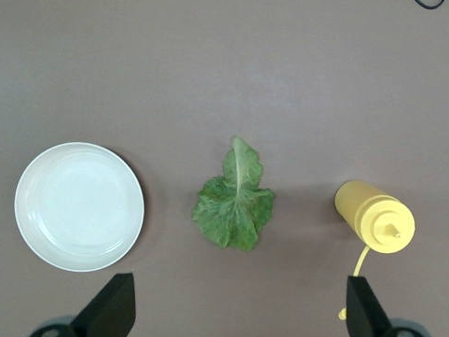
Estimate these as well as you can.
Input: In image pixel coordinates, with x growing rightward, does the lettuce leaf have a larger x value than the yellow bottle at pixel 380,219?
Output: no
Input: With x increasing rightward, is the step dx from the yellow bottle at pixel 380,219 to the image centre positive?
Output: no
Input: Scanning the camera image from right to left, does the lettuce leaf show up earlier than the gripper?
Output: no
